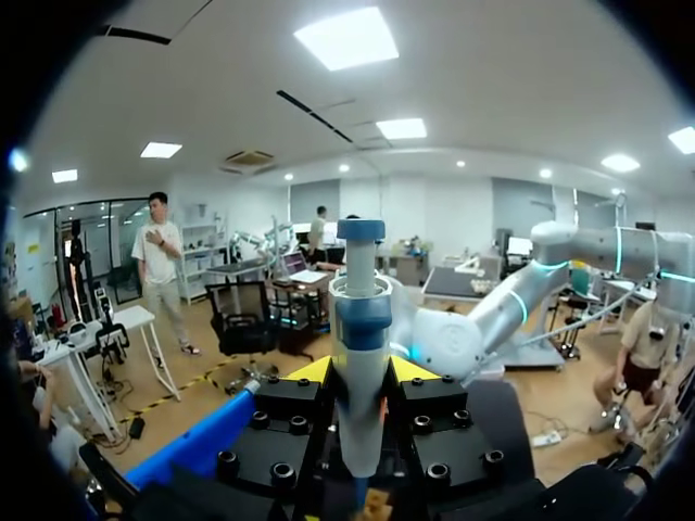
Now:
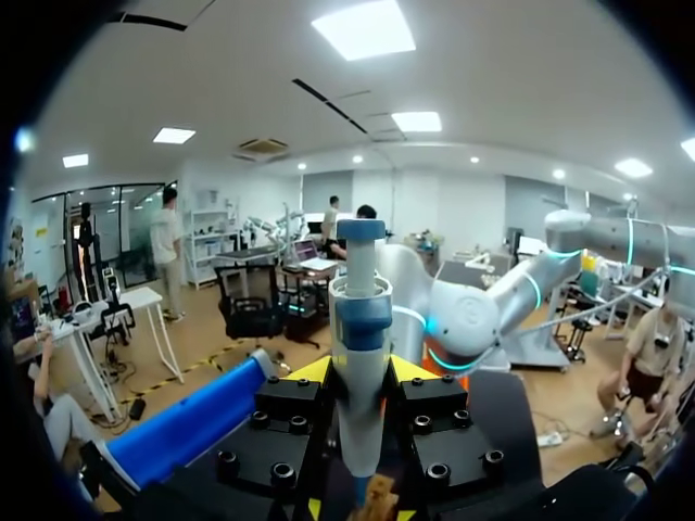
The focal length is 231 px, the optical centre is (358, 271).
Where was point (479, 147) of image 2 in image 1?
[465, 150]
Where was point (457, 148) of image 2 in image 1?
[443, 152]
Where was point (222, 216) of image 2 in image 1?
[211, 230]
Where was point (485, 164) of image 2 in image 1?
[472, 167]
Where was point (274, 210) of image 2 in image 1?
[262, 222]
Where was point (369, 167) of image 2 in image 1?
[356, 176]
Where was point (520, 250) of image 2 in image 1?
[510, 251]
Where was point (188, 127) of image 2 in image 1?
[175, 141]
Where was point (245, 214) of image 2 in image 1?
[234, 227]
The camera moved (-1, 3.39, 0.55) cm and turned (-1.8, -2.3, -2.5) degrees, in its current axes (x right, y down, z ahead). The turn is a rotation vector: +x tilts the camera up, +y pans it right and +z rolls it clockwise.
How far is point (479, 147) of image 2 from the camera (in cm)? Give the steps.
Same point in image 1: (465, 150)
Lens distortion: too large to triangulate
Depth by eye ≈ 292.6 cm
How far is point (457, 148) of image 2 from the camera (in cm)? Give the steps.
Same point in image 1: (443, 152)
Lens distortion: too large to triangulate
Depth by eye ≈ 320.3 cm
